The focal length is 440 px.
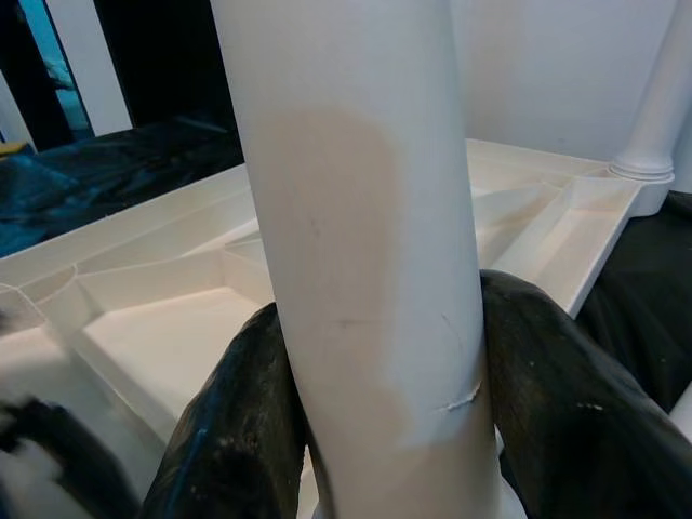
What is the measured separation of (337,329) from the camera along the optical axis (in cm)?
6.6

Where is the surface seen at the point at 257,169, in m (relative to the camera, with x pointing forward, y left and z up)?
(0.066, 0.014, 0.013)

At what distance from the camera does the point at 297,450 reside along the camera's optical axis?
0.238ft

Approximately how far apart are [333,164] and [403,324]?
26mm

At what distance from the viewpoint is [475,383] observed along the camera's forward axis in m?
0.07

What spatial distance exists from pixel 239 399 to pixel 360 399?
0.060ft

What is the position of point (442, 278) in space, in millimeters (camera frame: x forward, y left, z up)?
(67, -14, -4)

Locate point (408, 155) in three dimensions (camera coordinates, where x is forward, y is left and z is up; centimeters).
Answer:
(6.2, -0.8, 1.4)

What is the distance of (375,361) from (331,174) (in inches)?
1.13

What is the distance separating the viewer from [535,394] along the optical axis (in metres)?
0.06

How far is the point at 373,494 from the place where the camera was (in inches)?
2.89

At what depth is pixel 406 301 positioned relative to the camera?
2.57 inches

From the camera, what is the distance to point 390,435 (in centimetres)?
6.9

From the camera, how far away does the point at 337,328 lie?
66 mm

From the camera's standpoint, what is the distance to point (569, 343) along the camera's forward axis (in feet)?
0.21

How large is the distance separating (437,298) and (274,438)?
0.03m

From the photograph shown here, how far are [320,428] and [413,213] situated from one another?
0.127 ft

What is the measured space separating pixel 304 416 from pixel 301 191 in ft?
0.13
